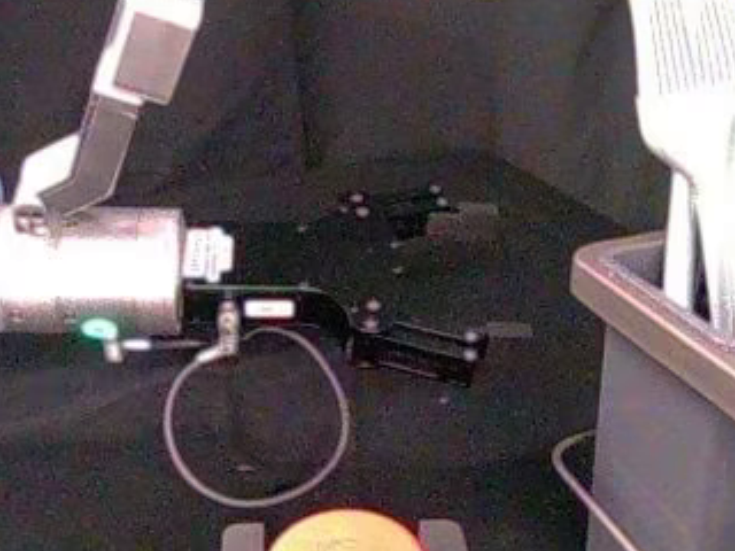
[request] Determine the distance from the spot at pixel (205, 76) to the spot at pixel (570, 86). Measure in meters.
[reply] 0.354 meters
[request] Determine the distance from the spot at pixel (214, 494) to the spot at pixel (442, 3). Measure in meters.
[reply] 0.543 meters
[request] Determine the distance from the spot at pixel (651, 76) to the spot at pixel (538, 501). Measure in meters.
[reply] 0.238 meters
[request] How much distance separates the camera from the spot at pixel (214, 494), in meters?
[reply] 0.425 meters
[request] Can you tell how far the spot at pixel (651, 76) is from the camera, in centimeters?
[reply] 26.1 centimeters
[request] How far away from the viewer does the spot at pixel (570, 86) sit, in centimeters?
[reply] 88.5 centimeters
